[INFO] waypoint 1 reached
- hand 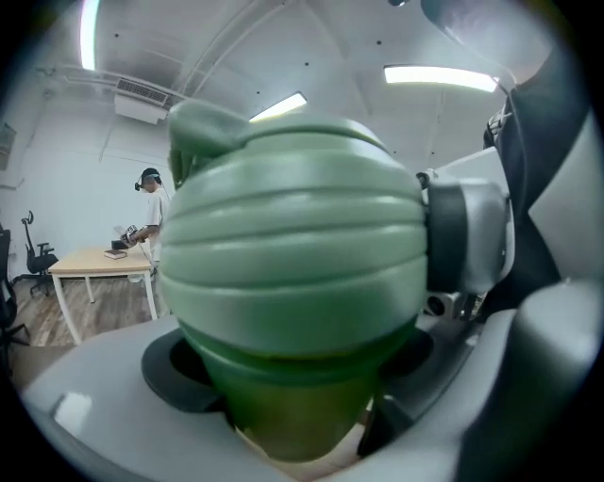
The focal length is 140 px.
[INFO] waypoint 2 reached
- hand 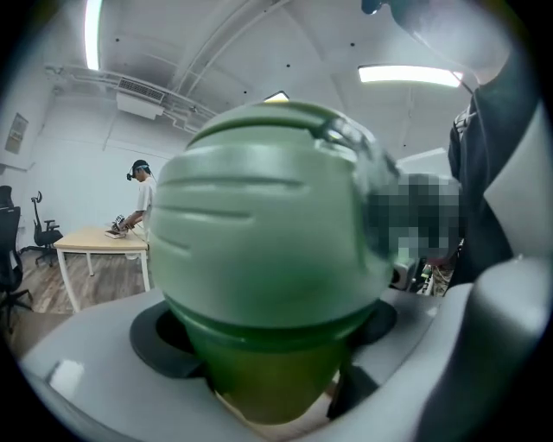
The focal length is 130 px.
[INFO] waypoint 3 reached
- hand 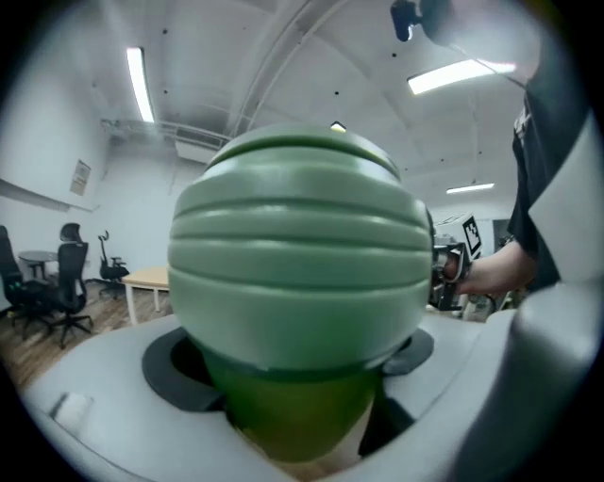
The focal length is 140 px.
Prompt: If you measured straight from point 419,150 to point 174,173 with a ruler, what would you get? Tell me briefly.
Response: That's roughly 5.82 meters.

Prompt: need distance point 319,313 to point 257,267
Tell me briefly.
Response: Approximately 0.05 meters.

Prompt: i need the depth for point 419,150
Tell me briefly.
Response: It's 2.58 meters away.

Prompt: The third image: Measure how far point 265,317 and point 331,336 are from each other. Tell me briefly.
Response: 0.05 meters

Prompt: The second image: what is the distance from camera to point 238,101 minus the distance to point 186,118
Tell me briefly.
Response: Estimated 0.37 meters.

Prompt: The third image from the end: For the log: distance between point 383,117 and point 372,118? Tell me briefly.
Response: ~0.23 meters

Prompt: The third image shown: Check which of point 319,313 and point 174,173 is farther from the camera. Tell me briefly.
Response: Looks like point 174,173.

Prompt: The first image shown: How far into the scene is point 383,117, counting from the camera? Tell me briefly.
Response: I'd estimate 2.24 meters.

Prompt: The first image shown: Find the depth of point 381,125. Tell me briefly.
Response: That's 2.47 meters.

